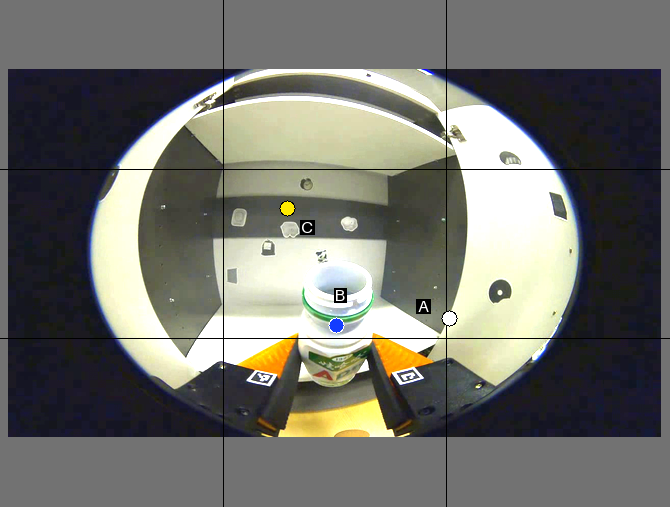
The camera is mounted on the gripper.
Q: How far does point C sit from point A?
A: 45.3 cm.
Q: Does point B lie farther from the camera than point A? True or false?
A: False.
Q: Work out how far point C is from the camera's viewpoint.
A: 37.8 cm.
